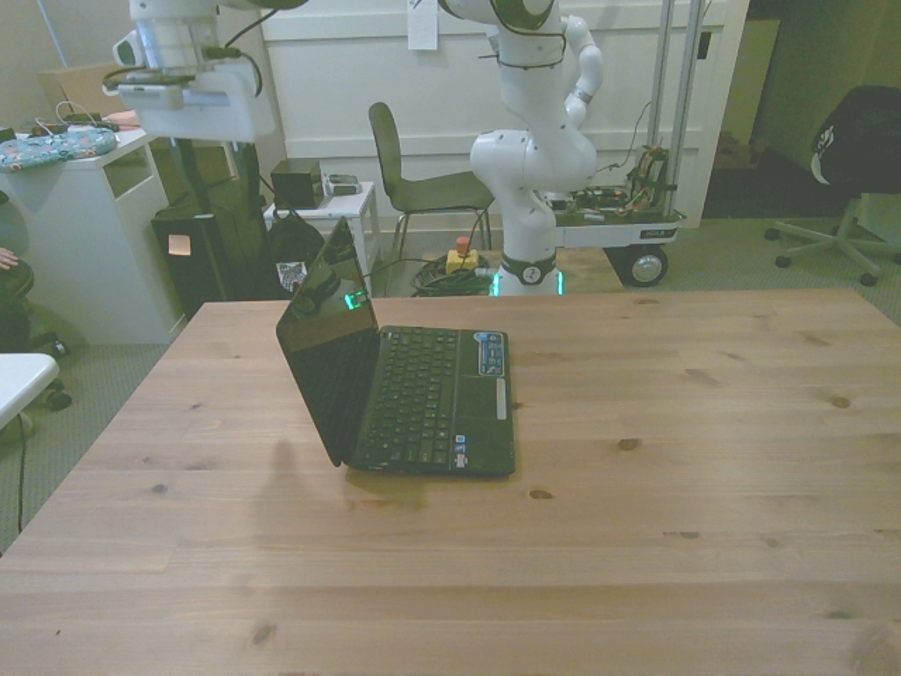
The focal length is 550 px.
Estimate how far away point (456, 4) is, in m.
0.859
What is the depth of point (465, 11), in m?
0.858
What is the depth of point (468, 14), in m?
0.860
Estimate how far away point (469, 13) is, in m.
0.853
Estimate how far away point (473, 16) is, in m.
0.853
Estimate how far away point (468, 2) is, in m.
0.835
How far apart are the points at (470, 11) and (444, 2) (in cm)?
6.2
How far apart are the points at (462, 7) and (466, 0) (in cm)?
2.1
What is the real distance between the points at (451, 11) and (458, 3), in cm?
4.1
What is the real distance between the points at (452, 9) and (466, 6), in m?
0.046
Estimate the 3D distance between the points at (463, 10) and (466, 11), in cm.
0.6
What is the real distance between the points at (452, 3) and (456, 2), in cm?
1.5
